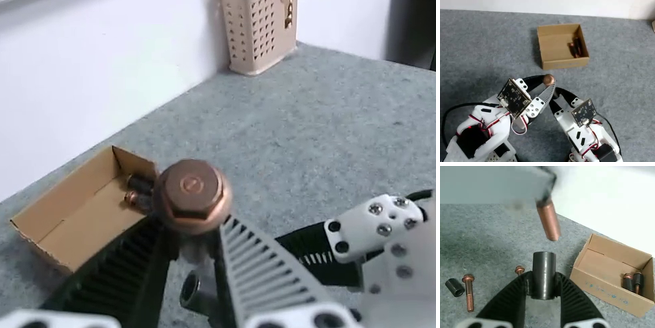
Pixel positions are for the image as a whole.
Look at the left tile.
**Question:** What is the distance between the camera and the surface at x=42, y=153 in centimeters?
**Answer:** 51.5 cm

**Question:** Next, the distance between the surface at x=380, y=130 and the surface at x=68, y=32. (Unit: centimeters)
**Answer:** 44.5 cm

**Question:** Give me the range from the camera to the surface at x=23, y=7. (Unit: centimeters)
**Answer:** 42.4 cm

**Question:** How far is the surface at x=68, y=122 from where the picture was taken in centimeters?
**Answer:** 52.5 cm

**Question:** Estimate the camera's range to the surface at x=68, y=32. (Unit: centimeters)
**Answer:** 47.4 cm

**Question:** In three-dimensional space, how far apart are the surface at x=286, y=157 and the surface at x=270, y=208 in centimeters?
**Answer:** 9.3 cm

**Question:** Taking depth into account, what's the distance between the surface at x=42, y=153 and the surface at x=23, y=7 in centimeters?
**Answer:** 19.5 cm

